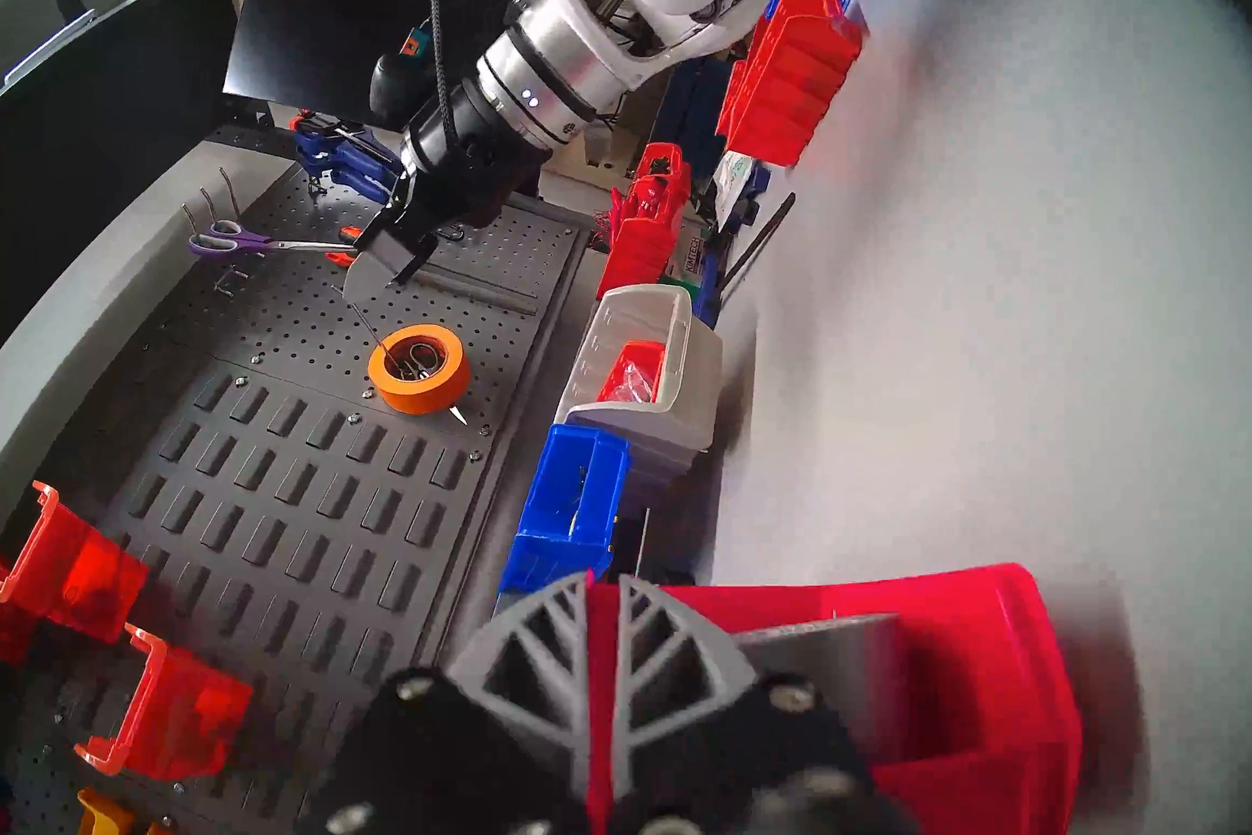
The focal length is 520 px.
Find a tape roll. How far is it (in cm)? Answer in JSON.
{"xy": [428, 393], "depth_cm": 59.2}
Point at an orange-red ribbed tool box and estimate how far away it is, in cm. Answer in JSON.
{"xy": [780, 91], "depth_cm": 46.2}
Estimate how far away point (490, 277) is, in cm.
78.3
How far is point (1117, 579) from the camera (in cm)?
11.7
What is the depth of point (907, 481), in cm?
22.5
